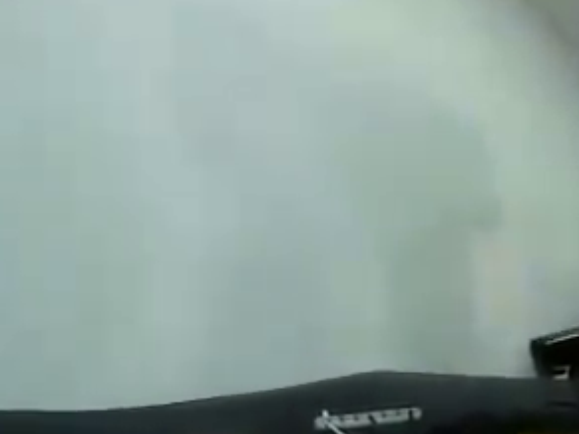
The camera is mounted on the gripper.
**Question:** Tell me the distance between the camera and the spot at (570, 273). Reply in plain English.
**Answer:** Measured from the camera, the spot at (570, 273) is 142.7 centimetres away.

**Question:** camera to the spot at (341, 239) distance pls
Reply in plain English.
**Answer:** The range from the camera to the spot at (341, 239) is 81.3 centimetres.

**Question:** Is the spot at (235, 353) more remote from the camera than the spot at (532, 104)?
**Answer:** No

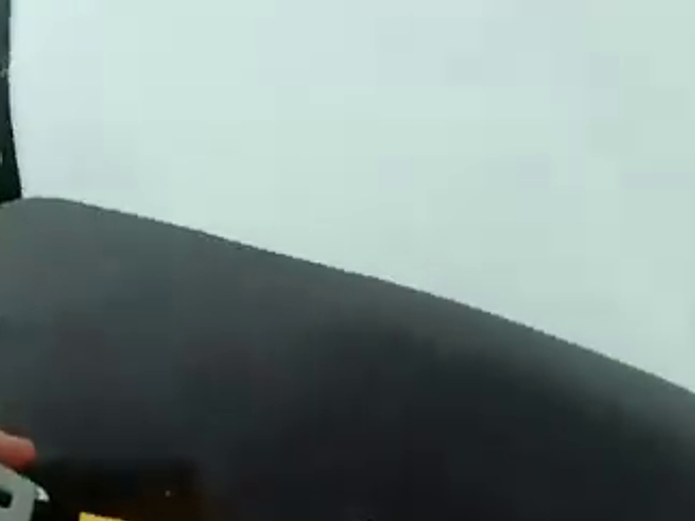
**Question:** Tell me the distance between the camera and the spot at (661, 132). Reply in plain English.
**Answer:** Measured from the camera, the spot at (661, 132) is 22.4 centimetres away.

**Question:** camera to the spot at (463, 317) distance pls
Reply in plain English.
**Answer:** The range from the camera to the spot at (463, 317) is 30.0 centimetres.

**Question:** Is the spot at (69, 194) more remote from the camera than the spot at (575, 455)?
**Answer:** Yes

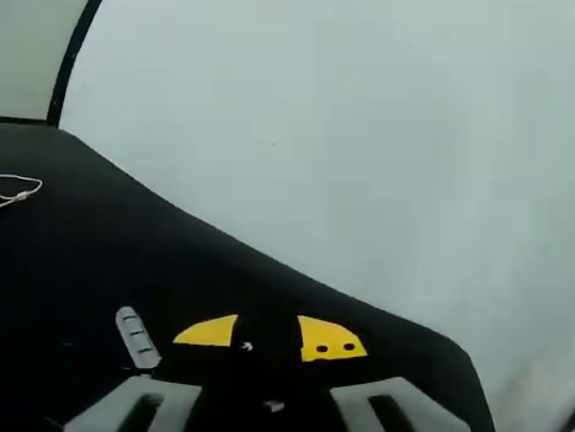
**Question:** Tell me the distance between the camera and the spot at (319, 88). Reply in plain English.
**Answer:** Measured from the camera, the spot at (319, 88) is 33.8 centimetres away.

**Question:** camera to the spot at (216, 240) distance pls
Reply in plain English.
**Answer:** The range from the camera to the spot at (216, 240) is 37.3 centimetres.

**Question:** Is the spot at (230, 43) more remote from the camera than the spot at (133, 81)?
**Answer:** No

